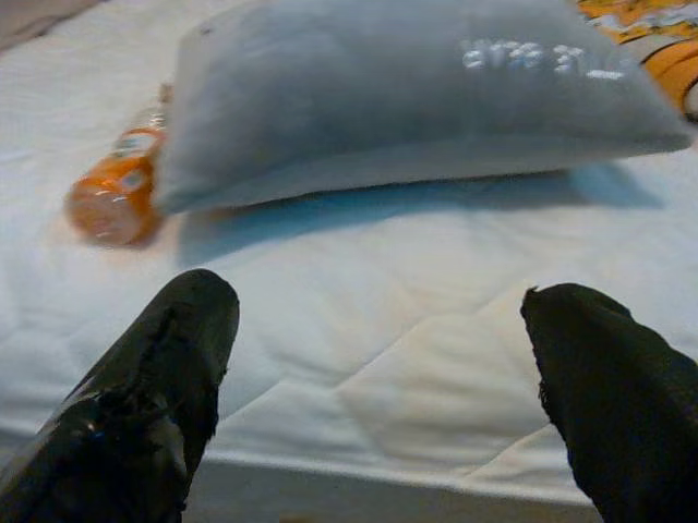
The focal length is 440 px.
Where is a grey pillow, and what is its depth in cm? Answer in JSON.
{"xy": [303, 97], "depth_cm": 28.5}
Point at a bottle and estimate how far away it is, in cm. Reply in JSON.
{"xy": [110, 209], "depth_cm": 32.3}
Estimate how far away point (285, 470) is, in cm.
30.2
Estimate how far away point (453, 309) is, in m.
0.311
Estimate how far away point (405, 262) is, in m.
0.337
